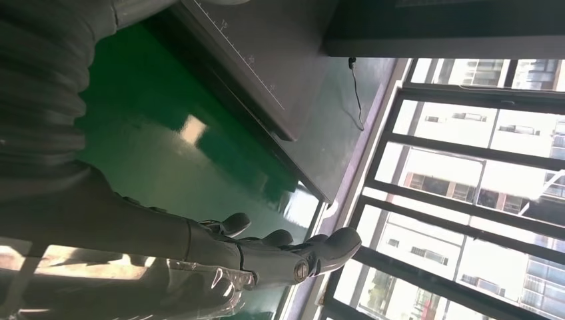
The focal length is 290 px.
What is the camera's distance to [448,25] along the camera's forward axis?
37.5 cm

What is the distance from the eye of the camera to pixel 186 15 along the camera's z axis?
249 millimetres

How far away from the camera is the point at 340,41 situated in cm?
41.5

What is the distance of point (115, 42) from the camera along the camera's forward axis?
27.9 centimetres

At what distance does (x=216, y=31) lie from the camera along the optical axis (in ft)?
0.87

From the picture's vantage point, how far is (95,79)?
27.3 cm
